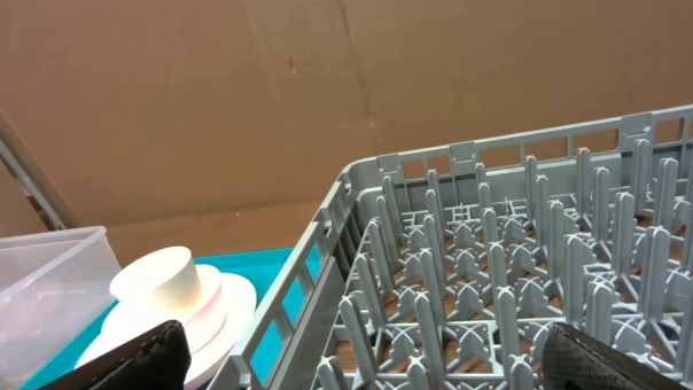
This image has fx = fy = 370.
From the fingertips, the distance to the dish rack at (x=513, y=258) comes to 30.5 centimeters.
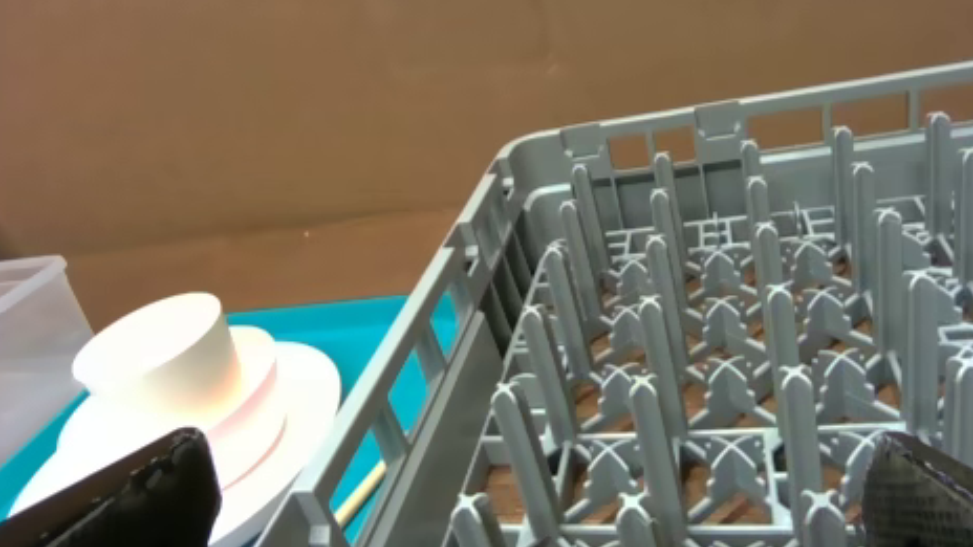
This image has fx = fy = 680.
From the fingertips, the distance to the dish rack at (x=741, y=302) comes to 31.0 centimeters.
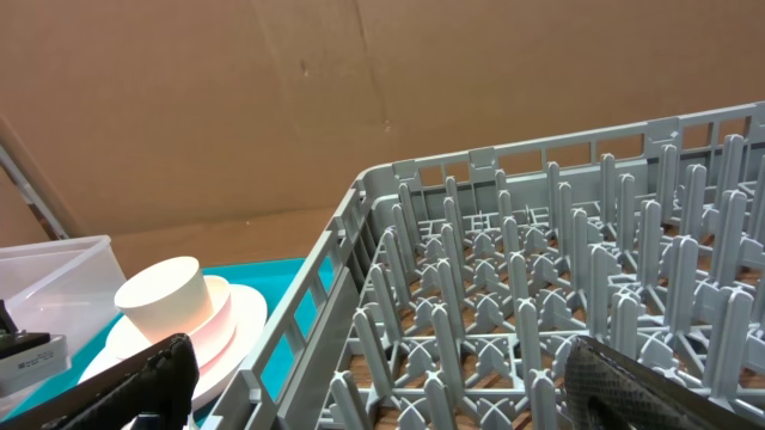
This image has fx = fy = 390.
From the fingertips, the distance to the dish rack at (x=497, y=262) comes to 33.7 centimeters.
